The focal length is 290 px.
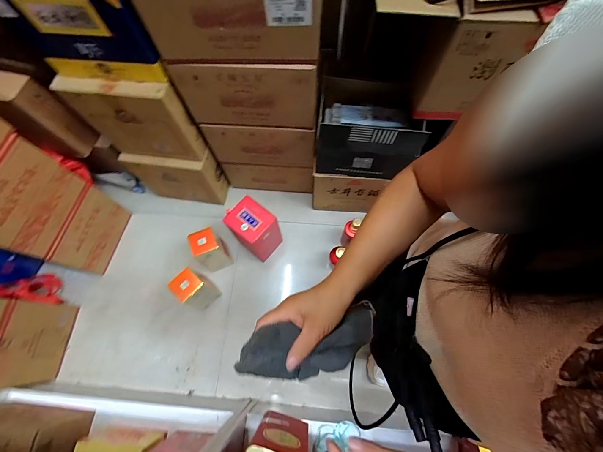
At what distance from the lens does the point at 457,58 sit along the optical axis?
0.665 m

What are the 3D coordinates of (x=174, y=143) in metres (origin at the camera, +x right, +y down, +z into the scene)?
(-0.464, -0.299, 1.051)

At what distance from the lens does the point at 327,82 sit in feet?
3.067

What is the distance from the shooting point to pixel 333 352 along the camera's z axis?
34.9 cm

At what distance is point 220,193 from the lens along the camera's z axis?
138.8cm

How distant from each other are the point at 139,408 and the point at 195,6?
1217 mm

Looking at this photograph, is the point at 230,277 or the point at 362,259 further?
the point at 230,277

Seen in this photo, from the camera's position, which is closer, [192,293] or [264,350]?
[264,350]

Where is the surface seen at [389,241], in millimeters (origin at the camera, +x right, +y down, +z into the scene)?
(110, 20, 362)

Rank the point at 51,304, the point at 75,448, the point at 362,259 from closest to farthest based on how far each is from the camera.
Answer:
the point at 362,259 → the point at 75,448 → the point at 51,304

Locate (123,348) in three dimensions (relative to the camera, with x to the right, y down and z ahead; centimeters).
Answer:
(-85.3, 58.8, 138.2)

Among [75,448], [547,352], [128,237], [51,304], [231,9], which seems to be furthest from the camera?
[128,237]

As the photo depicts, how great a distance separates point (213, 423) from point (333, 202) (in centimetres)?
97.1

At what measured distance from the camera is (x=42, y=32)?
709 millimetres

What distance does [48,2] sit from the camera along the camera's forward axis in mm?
635

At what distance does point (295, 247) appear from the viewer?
1.381m

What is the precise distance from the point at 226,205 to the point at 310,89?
0.815 metres

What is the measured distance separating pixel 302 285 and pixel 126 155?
34.90 inches

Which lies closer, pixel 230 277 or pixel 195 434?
pixel 195 434

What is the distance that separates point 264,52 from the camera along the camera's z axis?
72.1cm

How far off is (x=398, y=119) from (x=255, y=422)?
1.158 metres

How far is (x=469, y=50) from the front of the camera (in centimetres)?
64.5

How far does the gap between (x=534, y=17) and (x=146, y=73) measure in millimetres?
920
